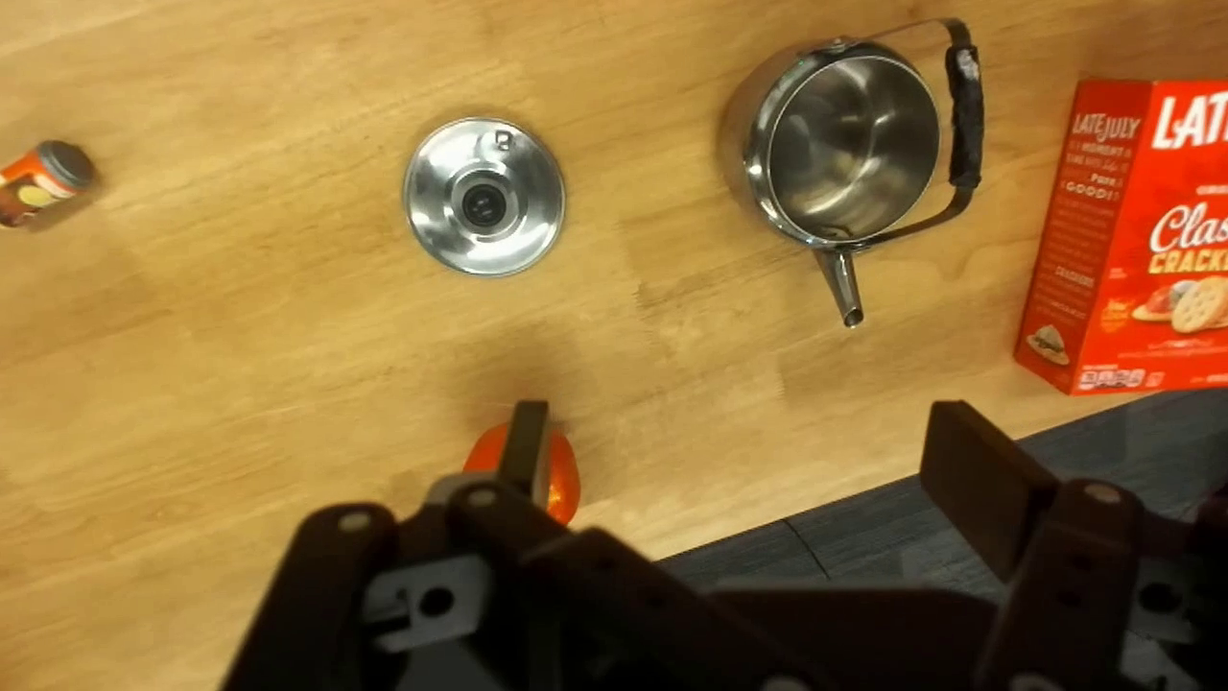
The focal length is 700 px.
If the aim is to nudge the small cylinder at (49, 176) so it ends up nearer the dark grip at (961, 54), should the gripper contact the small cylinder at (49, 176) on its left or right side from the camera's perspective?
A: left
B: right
A: left
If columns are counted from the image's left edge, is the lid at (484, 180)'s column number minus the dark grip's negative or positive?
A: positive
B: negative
B: negative
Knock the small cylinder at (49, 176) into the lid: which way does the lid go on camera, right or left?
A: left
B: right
B: right
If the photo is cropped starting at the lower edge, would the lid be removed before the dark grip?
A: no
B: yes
B: yes
